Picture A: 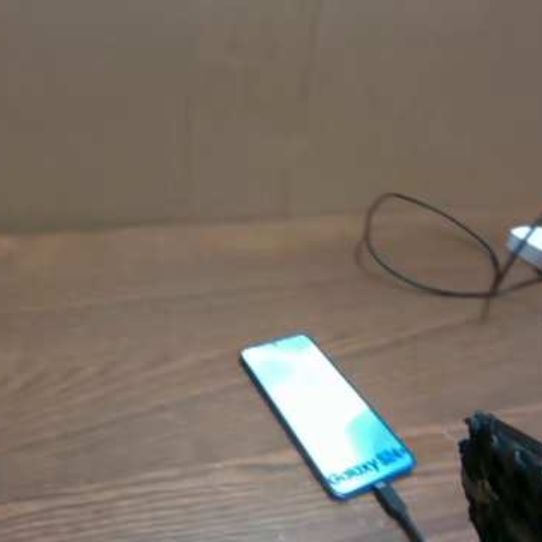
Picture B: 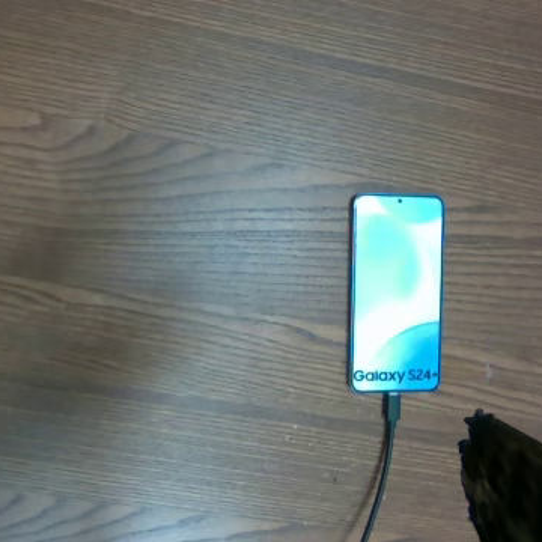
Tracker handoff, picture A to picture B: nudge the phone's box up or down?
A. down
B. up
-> B
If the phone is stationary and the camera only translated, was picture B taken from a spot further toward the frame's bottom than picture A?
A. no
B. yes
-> B
